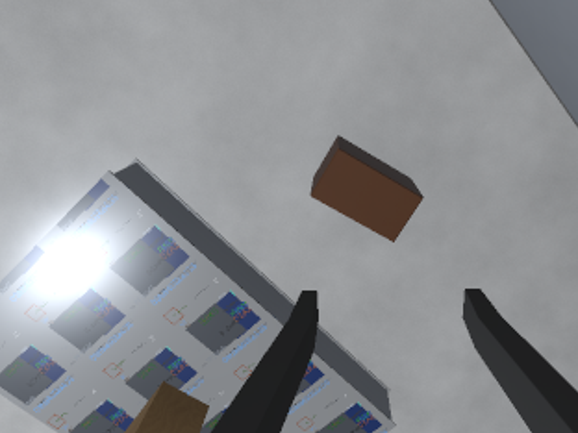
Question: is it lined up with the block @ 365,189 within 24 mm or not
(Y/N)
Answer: Y

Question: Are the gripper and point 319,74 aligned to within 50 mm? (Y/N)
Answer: N

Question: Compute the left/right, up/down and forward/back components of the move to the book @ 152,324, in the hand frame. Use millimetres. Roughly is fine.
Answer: The fingertips need to go 134 mm to the left, 77 mm down and 104 mm forward.

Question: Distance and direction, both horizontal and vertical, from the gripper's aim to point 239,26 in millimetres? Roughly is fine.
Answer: Go 77 mm to the left and 91 mm up.

